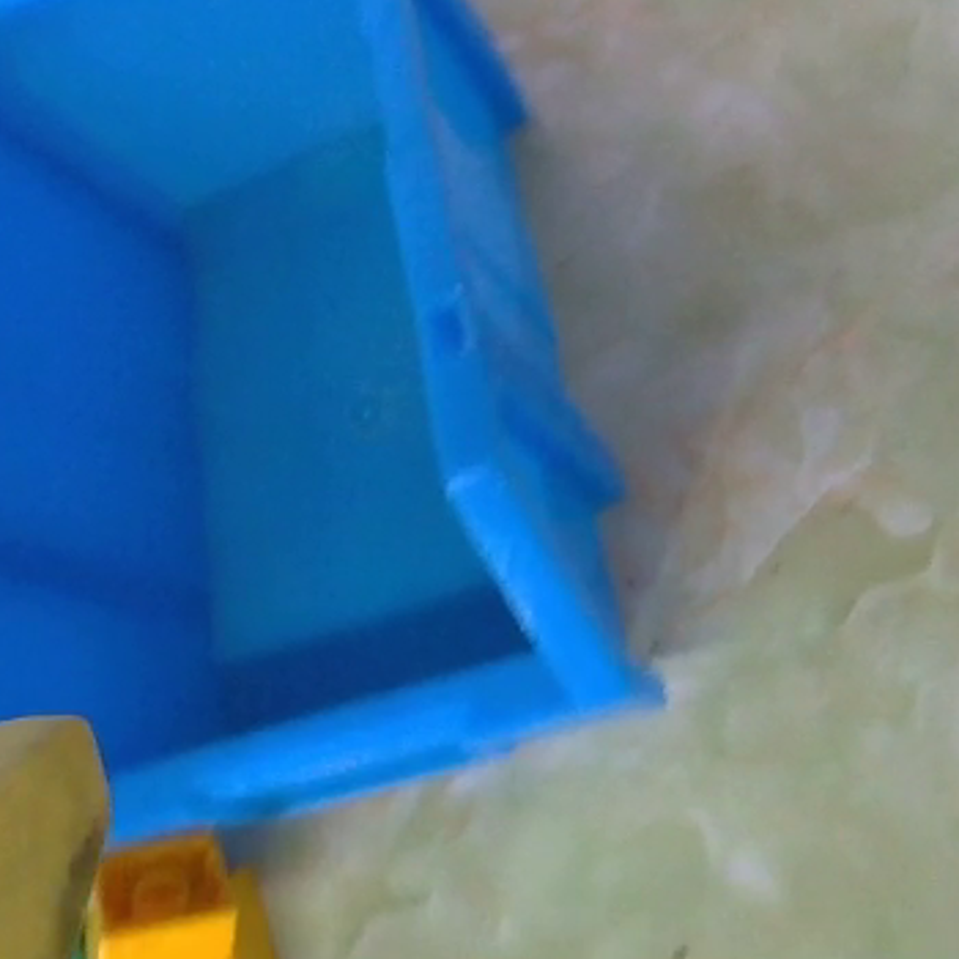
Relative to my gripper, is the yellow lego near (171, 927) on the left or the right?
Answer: left
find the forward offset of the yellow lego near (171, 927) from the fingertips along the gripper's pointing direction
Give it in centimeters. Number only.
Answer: 10.1
